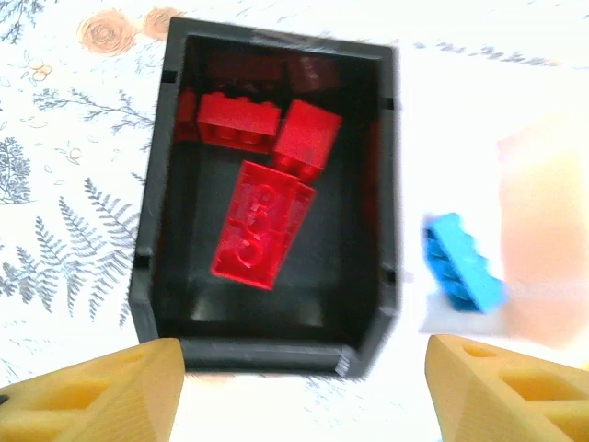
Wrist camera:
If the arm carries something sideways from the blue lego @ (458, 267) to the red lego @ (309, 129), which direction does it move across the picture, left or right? left
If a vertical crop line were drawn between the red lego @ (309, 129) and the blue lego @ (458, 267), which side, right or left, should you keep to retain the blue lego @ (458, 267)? right
